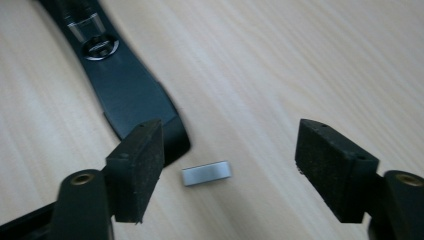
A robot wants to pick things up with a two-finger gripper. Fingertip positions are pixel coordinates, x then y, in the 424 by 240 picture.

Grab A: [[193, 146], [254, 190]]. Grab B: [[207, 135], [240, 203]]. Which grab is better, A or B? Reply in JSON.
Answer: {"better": "B", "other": "slips"}

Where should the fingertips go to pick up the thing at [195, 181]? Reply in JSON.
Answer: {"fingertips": [[201, 151], [209, 197]]}

